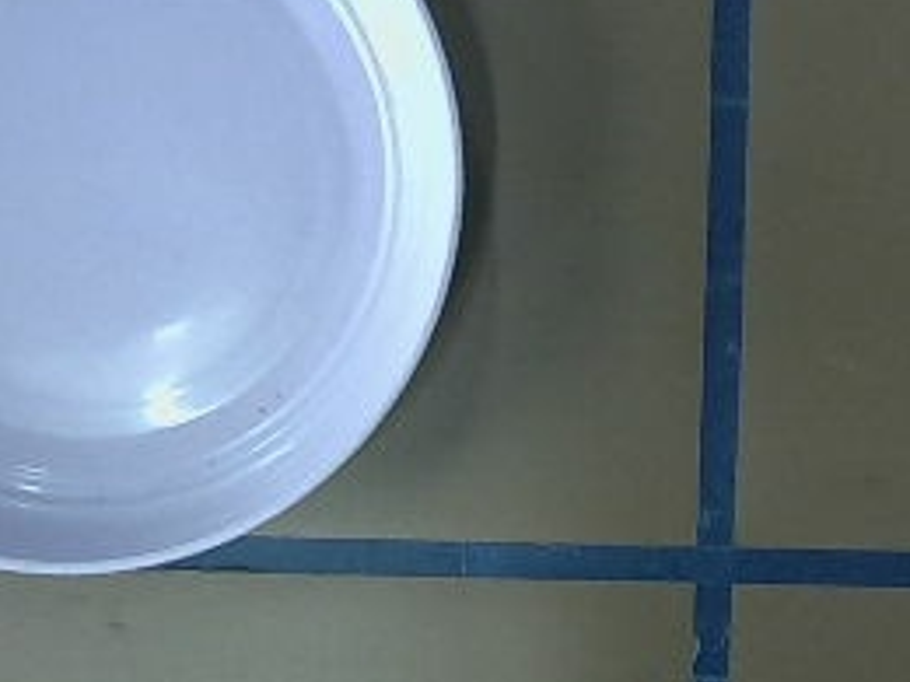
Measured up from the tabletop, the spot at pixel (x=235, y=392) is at 0.0 inches.
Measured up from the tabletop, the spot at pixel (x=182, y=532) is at 0.8 inches.
